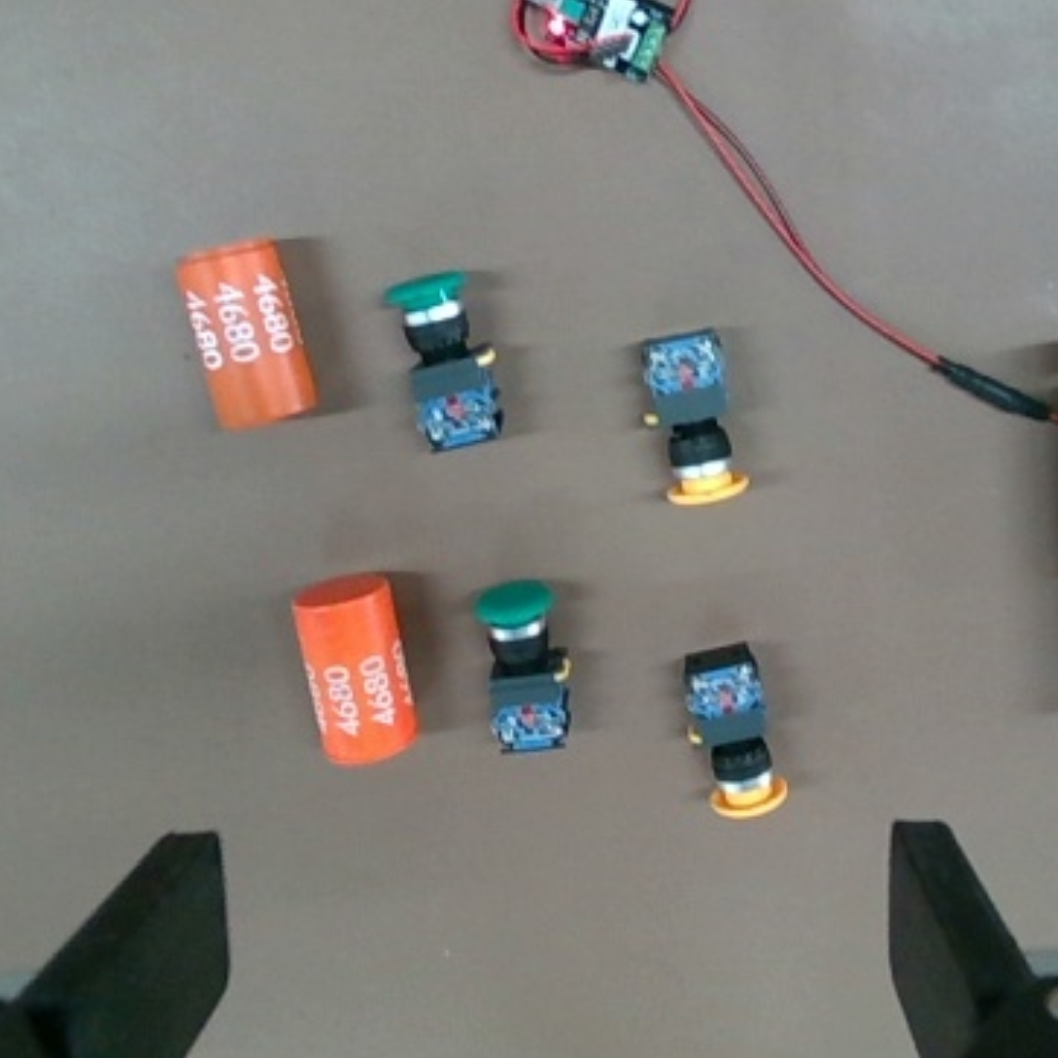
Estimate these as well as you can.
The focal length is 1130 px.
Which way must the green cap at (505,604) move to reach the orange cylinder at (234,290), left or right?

left

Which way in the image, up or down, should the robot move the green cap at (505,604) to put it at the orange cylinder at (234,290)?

up

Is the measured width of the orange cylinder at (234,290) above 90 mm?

No

